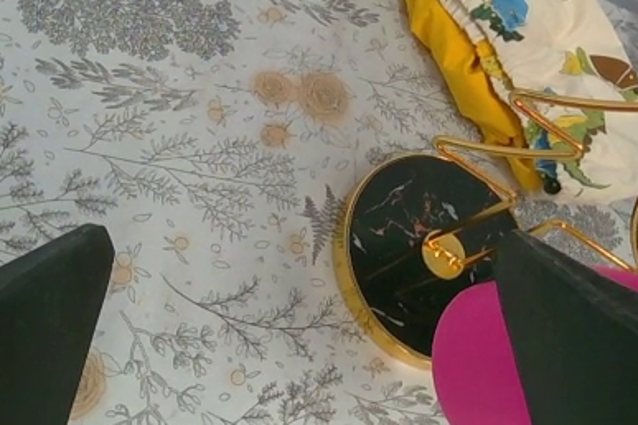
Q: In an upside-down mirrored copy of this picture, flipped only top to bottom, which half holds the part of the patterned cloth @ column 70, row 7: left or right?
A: Left.
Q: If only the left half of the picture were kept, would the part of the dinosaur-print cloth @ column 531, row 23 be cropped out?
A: Yes.
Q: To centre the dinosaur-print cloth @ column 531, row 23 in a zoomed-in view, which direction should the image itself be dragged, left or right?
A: Left.
